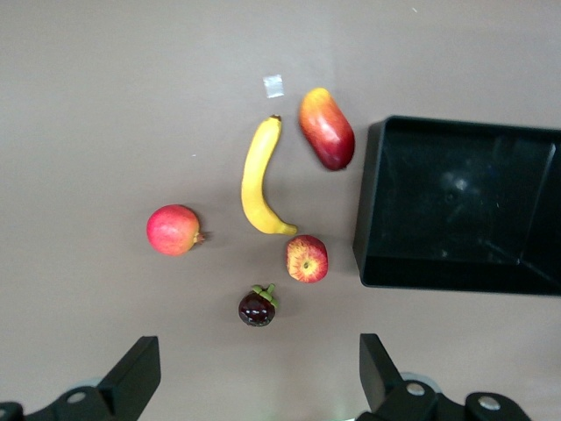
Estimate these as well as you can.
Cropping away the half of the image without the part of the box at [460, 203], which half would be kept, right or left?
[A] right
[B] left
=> [A] right
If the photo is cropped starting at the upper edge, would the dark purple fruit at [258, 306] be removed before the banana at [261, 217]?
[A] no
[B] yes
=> [A] no
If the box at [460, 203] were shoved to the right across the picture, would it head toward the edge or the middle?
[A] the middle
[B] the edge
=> [B] the edge
